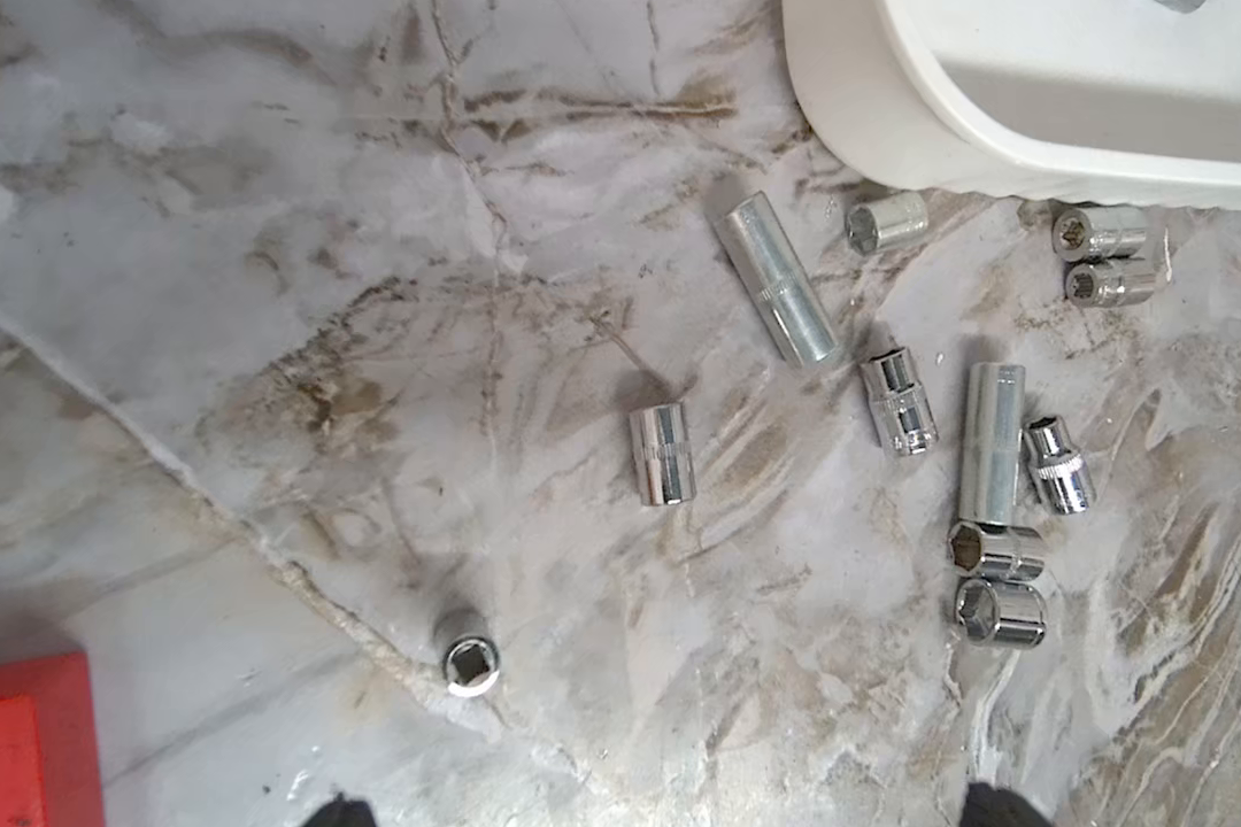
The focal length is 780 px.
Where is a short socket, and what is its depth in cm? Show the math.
Location: (887, 376)
Endpoints: (882, 355), (915, 454)
Size in pixels = √((915 − 882)² + (454 − 355)²) = 104 px
Physical size ≈ 2.9 cm
Depth = focal length × physical size ÷ size in pixels = 780 × 2.9 ÷ 104 = 21.8 cm
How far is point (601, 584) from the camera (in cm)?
21.2
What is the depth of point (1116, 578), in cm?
27.4
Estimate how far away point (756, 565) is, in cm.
22.8
